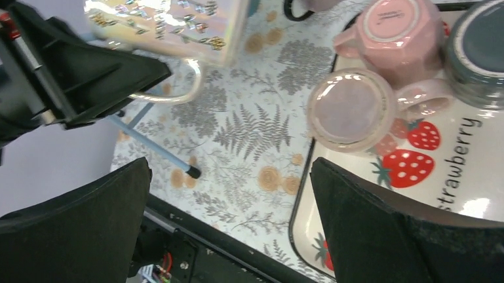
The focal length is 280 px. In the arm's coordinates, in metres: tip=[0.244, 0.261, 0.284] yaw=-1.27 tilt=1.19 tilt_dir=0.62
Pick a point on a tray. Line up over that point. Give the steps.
Tray: at (461, 197)
Spot straight below the gripper: (366, 176)
Error right in the image: about 0.093 m
Error up in the image: about -0.026 m
Image right, in the arm's axes = (cos(yaw), sin(yaw)) = (cos(-1.27), sin(-1.27)) = (0.296, -0.955)
Image up, in the arm's axes = (-sin(yaw), cos(yaw)) = (0.955, 0.296)
Move = error right * image right + error up * image up = 0.093 * (0.296, -0.955) + (-0.026) * (0.955, 0.296) = (0.003, -0.097) m
New position = tip + move = (0.244, 0.261) + (0.003, -0.097) = (0.247, 0.164) m
Distance to move = sqrt(0.003^2 + (-0.097)^2) = 0.097 m
Lined up already (within 0.02 m)? 0.097 >= 0.02, so no
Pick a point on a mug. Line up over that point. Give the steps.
Mug: at (393, 37)
Spot straight below the gripper: (366, 176)
Error right in the image: about 0.063 m
Error up in the image: about 0.122 m
Image right, in the arm's axes = (cos(yaw), sin(yaw)) = (cos(-1.27), sin(-1.27)) = (0.296, -0.955)
Image up, in the arm's axes = (-sin(yaw), cos(yaw)) = (0.955, 0.296)
Move = error right * image right + error up * image up = 0.063 * (0.296, -0.955) + 0.122 * (0.955, 0.296) = (0.135, -0.024) m
New position = tip + move = (0.244, 0.261) + (0.135, -0.024) = (0.379, 0.237) m
Distance to move = sqrt(0.135^2 + (-0.024)^2) = 0.137 m
Lined up already (within 0.02 m)? 0.137 >= 0.02, so no
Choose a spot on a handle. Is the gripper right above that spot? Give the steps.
Handle: at (424, 97)
Spot straight below the gripper: (366, 176)
Error right in the image: about 0.079 m
Error up in the image: about 0.065 m
Image right, in the arm's axes = (cos(yaw), sin(yaw)) = (cos(-1.27), sin(-1.27)) = (0.296, -0.955)
Image up, in the arm's axes = (-sin(yaw), cos(yaw)) = (0.955, 0.296)
Move = error right * image right + error up * image up = 0.079 * (0.296, -0.955) + 0.065 * (0.955, 0.296) = (0.085, -0.056) m
New position = tip + move = (0.244, 0.261) + (0.085, -0.056) = (0.329, 0.205) m
Distance to move = sqrt(0.085^2 + (-0.056)^2) = 0.102 m
Lined up (within 0.02 m)? 0.102 >= 0.02, so no
